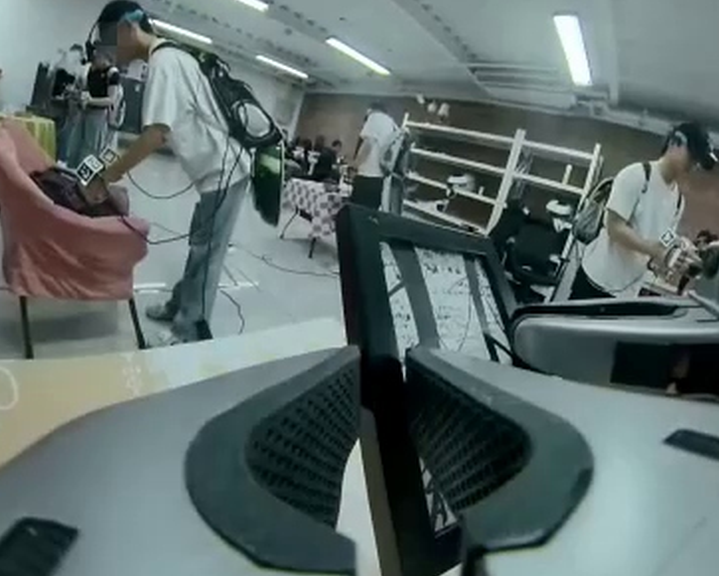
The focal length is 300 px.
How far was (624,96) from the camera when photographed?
2.416 metres

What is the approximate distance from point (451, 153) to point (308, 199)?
2605 mm

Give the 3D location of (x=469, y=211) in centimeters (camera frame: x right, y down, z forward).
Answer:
(159.5, -105.8, 404.5)

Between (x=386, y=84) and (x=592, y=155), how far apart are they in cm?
345.4

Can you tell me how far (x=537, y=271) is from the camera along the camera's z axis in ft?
10.238

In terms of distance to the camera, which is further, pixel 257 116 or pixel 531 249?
pixel 531 249

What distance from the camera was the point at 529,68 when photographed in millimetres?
2809

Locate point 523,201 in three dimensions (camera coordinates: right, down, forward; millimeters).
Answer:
(2272, -1108, 3673)

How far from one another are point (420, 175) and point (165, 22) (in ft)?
16.240

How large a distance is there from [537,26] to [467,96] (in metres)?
1.814

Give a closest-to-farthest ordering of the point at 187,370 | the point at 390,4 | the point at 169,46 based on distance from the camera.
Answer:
the point at 187,370 → the point at 169,46 → the point at 390,4

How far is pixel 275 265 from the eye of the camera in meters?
2.576

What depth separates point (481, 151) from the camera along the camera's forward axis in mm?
3796

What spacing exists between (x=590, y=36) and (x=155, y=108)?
3521 mm

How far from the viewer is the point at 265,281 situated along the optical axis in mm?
2279

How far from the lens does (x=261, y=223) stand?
3.446 m

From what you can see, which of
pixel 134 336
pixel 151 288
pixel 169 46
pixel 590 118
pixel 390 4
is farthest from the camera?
pixel 590 118

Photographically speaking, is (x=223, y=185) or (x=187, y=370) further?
(x=223, y=185)

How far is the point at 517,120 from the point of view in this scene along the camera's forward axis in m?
3.559

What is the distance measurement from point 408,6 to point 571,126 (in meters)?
2.729

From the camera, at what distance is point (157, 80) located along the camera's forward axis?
0.772 meters

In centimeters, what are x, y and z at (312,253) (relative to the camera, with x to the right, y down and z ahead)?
(-47.7, -34.4, 304.6)

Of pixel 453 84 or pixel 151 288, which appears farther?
pixel 453 84
